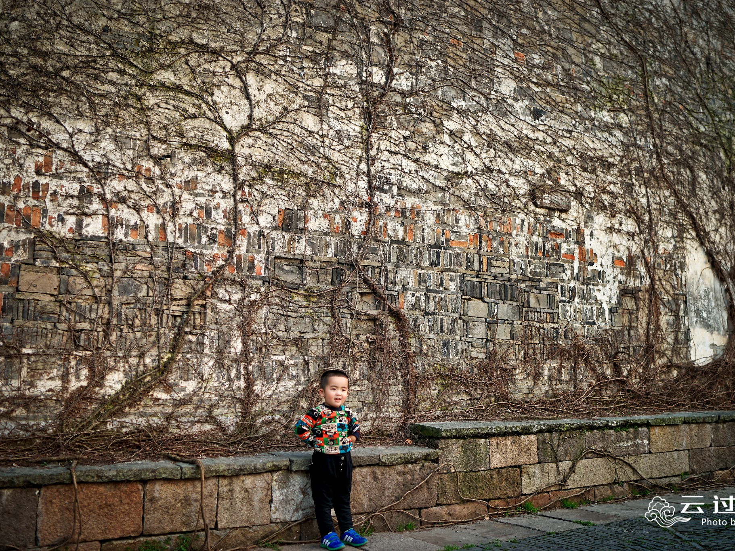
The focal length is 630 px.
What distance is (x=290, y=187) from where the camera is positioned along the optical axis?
4.67 m

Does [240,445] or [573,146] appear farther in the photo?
[573,146]

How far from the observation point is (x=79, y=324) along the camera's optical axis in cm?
394

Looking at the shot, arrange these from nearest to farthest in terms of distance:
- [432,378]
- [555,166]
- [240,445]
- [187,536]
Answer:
[187,536] < [240,445] < [432,378] < [555,166]

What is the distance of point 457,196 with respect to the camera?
5.33 metres

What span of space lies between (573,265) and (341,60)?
2797 millimetres

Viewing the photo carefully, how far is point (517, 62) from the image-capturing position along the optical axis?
19.2ft

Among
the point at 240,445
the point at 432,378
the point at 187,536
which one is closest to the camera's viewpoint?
the point at 187,536

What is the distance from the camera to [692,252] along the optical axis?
6.66 metres

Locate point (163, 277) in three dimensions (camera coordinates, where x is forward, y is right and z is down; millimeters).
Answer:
(4182, -1340, 13)

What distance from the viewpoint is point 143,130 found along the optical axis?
4303mm

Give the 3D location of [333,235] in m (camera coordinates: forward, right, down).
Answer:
(4.76, -0.26, -0.30)

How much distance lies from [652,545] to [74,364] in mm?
3530

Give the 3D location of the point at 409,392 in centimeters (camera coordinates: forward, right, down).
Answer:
(486, 33, 91)

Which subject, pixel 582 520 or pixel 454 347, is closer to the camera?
pixel 582 520

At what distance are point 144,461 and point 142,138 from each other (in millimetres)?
2122

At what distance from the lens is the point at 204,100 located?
450 centimetres

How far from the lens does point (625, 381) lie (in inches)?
232

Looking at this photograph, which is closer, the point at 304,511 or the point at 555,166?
the point at 304,511

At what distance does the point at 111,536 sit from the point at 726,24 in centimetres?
824

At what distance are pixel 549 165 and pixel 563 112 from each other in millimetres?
608

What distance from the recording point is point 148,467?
3.26 m

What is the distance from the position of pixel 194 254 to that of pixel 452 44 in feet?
9.78
